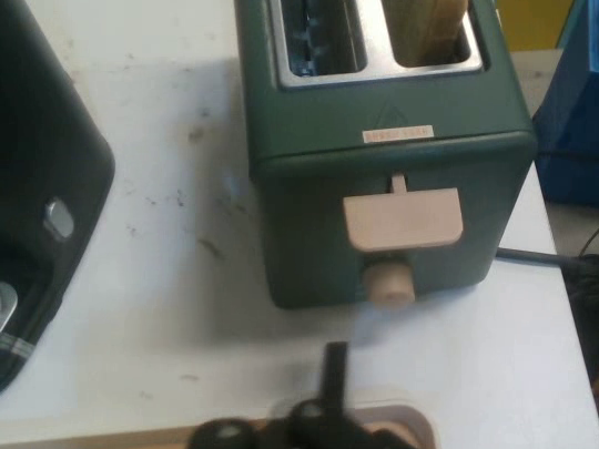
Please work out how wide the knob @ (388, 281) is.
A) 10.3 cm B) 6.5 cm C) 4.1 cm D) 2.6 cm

D

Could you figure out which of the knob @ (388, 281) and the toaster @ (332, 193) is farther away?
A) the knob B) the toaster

A

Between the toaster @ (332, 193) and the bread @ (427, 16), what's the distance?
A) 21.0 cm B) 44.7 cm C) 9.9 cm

C

